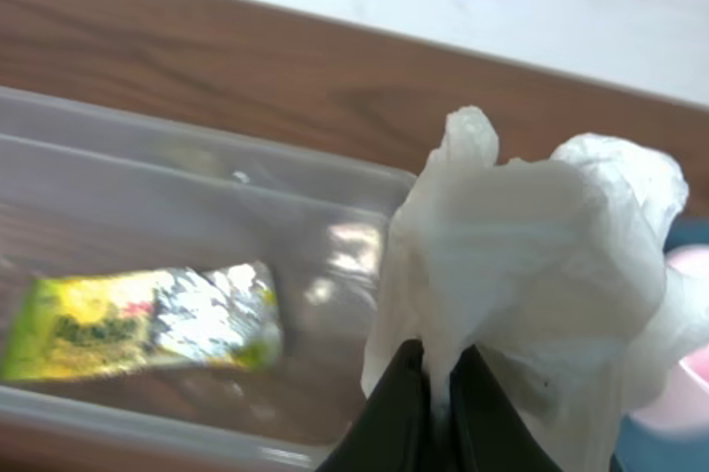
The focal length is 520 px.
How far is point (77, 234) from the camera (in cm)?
31.1
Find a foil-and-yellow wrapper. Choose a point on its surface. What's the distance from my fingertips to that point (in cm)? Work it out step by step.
Where the fingertips would meet: at (427, 369), depth ≈ 9.5 cm
Foil-and-yellow wrapper: at (103, 327), depth ≈ 26.7 cm
Forward = object depth - fingertip depth = 26.7 - 9.5 = 17.2 cm
Right of the fingertips ≈ -17.0 cm
Down from the fingertips ≈ 4.0 cm
Total distance = √(forward² + right² + down²) = √(17.2² + (-17.0)² + 4.0²) = 24.5 cm
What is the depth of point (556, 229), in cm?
9.2
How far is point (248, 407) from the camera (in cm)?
26.6
